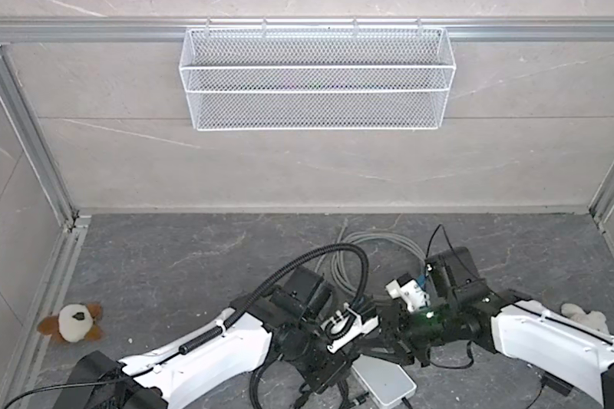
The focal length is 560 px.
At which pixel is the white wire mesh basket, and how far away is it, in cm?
(264, 64), 94.2 cm
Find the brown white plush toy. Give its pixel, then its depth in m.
(74, 323), 1.019 m
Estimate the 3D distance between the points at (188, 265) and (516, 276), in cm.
66.5
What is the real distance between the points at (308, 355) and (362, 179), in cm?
54.5
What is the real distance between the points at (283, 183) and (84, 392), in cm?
78.7
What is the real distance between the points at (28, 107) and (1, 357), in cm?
47.6
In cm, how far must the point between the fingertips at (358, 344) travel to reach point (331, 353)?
10.2
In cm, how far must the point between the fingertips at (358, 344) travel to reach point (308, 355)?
14.7
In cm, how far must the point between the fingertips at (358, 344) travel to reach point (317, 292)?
18.7
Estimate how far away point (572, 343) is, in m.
0.579
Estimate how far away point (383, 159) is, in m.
1.176
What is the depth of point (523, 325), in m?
0.640
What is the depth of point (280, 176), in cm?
119.9
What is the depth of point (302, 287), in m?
0.725
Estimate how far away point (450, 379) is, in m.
0.978
